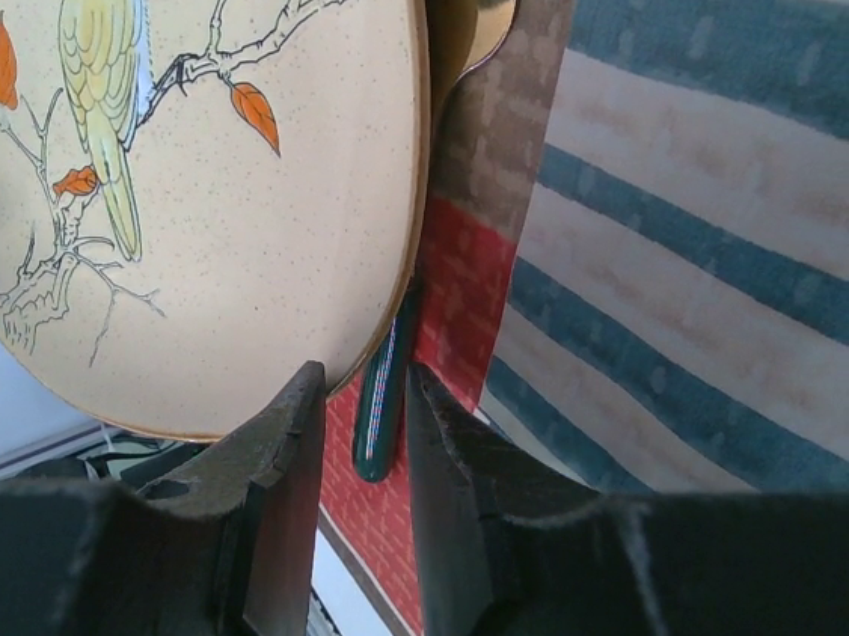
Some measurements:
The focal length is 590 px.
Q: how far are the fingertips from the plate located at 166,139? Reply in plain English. Distance from the claw tips to the plate located at 166,139 is estimated at 9.0cm.
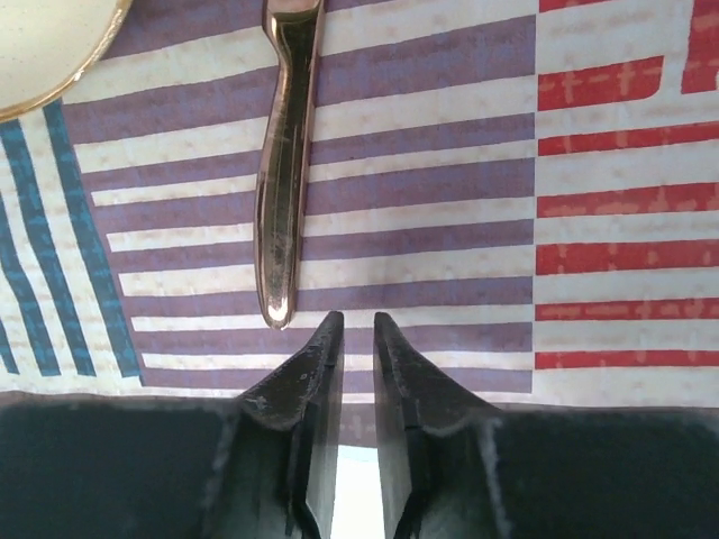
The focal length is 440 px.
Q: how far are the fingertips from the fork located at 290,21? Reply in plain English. Distance from the claw tips to the fork located at 290,21 is estimated at 9.7cm.
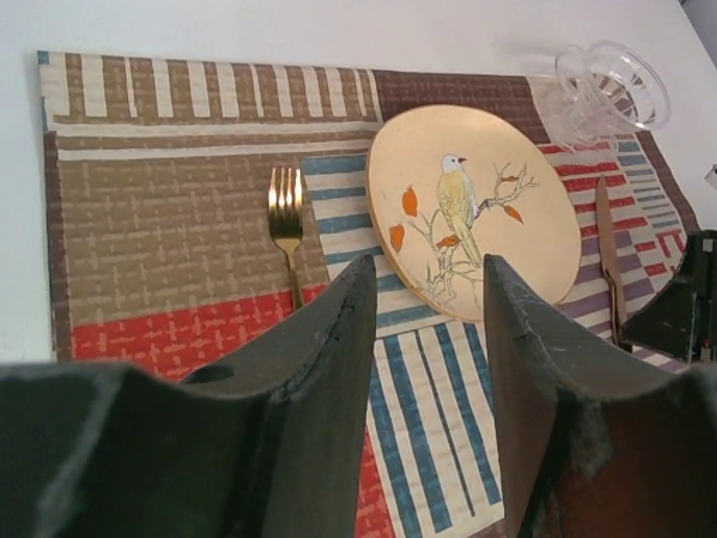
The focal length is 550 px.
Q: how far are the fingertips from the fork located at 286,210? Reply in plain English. Distance from the claw tips to the fork located at 286,210 is estimated at 26.6cm.
